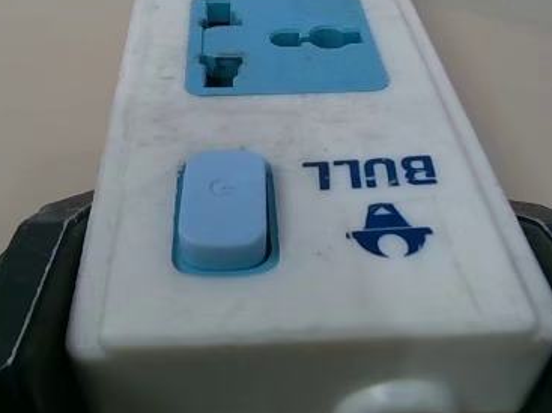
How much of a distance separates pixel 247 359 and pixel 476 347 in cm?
2.5

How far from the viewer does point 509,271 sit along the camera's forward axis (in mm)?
71

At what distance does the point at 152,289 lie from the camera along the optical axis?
0.067 metres

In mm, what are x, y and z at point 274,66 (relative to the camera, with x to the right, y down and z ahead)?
(0, -23, 94)

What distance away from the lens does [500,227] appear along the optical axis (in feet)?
0.246

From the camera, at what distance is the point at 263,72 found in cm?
9.3

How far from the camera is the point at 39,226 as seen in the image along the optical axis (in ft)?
0.252

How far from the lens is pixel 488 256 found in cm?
7.2

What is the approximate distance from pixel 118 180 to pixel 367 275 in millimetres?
34

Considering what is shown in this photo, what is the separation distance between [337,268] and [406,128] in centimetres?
2.5

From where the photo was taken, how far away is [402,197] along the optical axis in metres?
0.078

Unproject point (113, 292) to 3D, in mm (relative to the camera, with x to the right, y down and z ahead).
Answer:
(-18, 10, 66)

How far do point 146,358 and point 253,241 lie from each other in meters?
0.017

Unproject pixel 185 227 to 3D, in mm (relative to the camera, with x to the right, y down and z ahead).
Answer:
(-10, 2, 68)

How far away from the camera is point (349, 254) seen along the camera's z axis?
73mm

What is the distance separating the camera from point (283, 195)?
78 millimetres

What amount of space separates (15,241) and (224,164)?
28mm
